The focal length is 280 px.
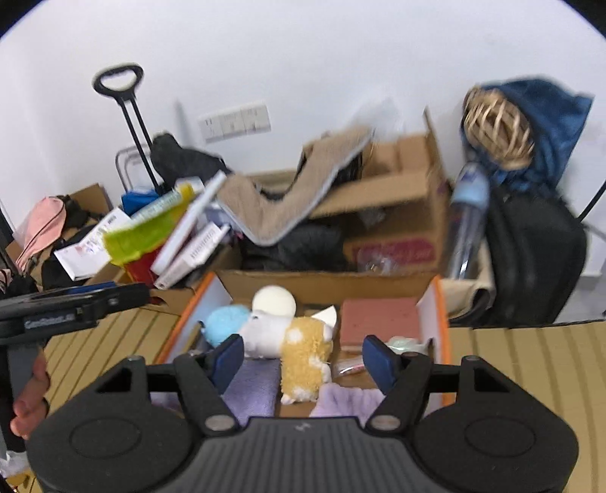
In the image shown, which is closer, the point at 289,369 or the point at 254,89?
the point at 289,369

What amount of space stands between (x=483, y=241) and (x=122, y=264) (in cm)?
62.6

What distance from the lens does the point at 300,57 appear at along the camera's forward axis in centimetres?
62.2

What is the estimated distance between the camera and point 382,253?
496 mm

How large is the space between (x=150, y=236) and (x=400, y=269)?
45.1cm

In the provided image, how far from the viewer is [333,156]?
50.1 centimetres

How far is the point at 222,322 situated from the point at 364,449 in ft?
1.181

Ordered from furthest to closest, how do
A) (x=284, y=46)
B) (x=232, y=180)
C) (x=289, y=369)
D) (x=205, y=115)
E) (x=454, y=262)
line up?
(x=205, y=115) > (x=284, y=46) > (x=232, y=180) > (x=454, y=262) > (x=289, y=369)

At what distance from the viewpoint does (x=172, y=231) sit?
1.605 feet

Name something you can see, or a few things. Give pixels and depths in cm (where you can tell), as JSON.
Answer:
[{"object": "water bottle", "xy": [468, 224]}, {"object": "orange-rimmed cardboard box", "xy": [441, 326], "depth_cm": 28.1}, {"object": "box stand cluttered cardboard boxes", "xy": [398, 212], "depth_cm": 47.0}, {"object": "beige mat", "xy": [288, 205], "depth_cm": 47.6}, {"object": "wooden slatted table", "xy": [530, 379], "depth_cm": 25.6}, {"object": "cream sponge ball", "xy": [274, 300], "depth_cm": 37.4}]

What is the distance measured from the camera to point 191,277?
1.343ft

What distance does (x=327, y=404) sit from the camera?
0.270 meters

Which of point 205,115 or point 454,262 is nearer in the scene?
point 454,262

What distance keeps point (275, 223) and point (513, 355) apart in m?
0.412

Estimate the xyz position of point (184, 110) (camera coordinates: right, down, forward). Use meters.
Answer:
(-0.418, -0.573, 0.800)

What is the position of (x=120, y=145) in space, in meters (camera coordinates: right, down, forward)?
(-0.795, -0.559, 0.936)

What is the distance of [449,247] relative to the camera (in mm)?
434

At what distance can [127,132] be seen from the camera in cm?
89.0
